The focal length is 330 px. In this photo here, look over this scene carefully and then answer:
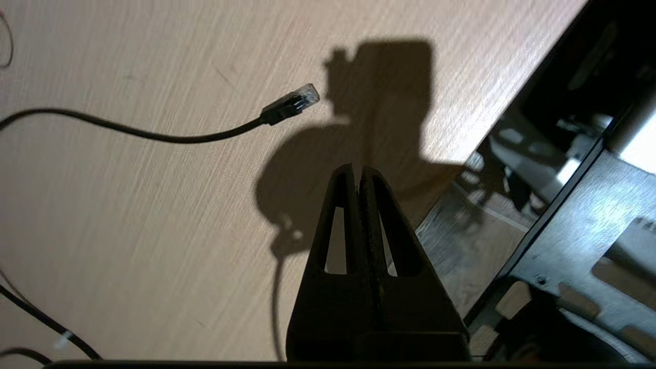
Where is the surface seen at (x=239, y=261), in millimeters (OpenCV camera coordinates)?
(-72, 58, 265)

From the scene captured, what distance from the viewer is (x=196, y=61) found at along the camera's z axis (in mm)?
249

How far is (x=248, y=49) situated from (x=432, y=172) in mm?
152

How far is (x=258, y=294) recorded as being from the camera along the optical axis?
26.3 centimetres

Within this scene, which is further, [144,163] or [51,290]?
[51,290]

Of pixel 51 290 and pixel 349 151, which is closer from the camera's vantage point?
pixel 349 151

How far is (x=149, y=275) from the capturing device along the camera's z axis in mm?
302

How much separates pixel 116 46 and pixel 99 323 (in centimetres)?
27.4

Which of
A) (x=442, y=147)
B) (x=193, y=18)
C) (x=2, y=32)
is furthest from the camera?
(x=2, y=32)

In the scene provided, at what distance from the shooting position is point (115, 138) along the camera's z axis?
11.44 inches

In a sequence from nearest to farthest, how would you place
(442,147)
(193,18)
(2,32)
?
(442,147) < (193,18) < (2,32)

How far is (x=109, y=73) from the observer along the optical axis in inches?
11.03

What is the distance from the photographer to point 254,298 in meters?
0.265

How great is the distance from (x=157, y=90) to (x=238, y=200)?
11.3 cm

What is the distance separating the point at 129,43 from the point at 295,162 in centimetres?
17.6

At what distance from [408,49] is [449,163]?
0.072m

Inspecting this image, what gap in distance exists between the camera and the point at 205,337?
0.290 metres

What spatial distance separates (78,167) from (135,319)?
155 millimetres

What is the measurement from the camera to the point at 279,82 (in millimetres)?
229

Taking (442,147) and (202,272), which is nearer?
(442,147)

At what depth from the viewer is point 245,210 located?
0.835 feet

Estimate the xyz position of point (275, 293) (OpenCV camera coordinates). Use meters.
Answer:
(-0.042, 0.082, 0.257)

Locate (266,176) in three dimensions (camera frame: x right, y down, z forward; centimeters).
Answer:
(-4.6, -0.9, 24.3)
